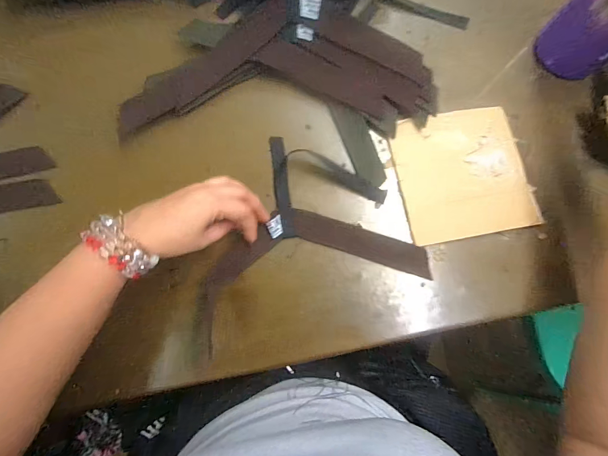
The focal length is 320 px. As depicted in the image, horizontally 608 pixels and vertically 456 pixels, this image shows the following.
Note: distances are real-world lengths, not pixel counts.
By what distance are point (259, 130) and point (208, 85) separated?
0.083 m

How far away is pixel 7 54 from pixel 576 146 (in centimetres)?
83.4

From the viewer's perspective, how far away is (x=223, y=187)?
0.313m

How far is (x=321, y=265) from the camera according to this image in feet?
1.209

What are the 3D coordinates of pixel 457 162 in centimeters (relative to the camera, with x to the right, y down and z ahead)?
(19.1, -8.1, 39.5)

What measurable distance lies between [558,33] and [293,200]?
396 millimetres

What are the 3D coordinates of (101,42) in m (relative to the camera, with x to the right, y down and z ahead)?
(-0.254, -0.233, 0.398)

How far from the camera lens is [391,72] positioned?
0.384 metres

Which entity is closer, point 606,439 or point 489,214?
point 606,439

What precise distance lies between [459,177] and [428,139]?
0.061 metres

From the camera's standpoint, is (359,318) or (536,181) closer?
(359,318)

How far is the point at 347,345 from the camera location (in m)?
0.351

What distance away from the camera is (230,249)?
360 mm

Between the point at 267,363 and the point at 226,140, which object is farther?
the point at 226,140

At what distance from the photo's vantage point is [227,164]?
39.1 centimetres

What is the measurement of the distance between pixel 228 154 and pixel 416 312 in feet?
0.951

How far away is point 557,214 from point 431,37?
282 millimetres

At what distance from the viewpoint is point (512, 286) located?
0.371 m

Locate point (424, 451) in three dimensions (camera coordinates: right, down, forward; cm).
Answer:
(7.8, 14.5, 20.7)

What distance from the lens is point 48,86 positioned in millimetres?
386

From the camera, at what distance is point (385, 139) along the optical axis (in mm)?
394
